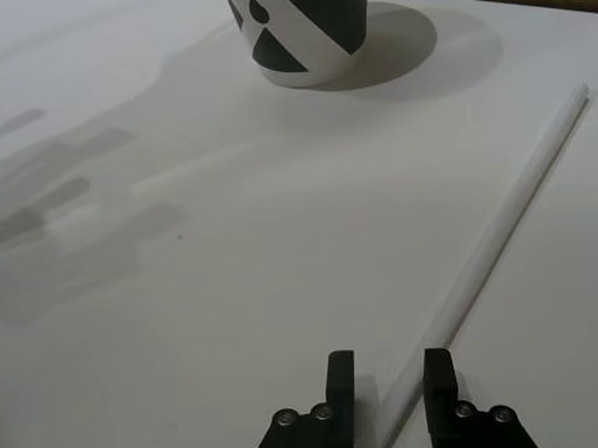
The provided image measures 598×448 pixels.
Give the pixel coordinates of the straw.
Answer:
(503, 218)

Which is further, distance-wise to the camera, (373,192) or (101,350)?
(373,192)

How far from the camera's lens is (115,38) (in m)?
0.38

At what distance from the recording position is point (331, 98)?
0.951 ft

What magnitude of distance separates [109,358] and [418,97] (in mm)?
191

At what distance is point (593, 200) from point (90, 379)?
8.34 inches

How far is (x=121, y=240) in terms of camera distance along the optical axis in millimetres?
249

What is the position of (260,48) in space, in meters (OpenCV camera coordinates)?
(-0.019, -0.091, 0.286)

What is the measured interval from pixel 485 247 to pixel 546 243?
0.02 metres

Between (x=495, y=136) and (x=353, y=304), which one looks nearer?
(x=353, y=304)

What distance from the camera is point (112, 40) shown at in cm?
37.7

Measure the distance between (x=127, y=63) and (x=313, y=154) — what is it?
0.523ft

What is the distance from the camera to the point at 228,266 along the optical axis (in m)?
0.23

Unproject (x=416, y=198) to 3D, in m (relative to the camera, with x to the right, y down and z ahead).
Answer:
(0.052, -0.011, 0.233)

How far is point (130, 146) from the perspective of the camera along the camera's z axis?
0.965 feet

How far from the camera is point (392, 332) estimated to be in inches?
7.58

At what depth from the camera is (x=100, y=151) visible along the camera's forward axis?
0.30 metres

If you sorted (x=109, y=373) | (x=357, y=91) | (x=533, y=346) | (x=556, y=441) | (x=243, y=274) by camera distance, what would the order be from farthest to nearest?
(x=357, y=91) > (x=243, y=274) > (x=109, y=373) > (x=533, y=346) > (x=556, y=441)
